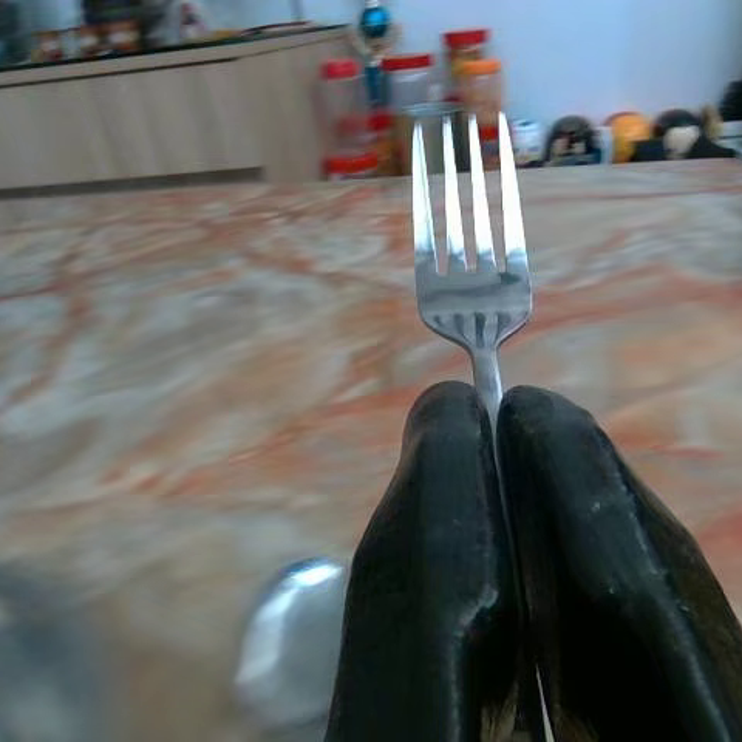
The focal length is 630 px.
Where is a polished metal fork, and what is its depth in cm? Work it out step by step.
Position in the image: (473, 305)
Edge pixels: (417, 279), (529, 270)
Apparent span = √((529 − 417)² + (279 − 270)²) = 112 px
True span ≈ 2.3 cm
Distance from the camera = focal length × true span ÷ apparent span = 630 × 2.3 ÷ 112 = 12.9 cm
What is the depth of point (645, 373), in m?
0.34
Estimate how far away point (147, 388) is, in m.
0.38
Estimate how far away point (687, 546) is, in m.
0.06
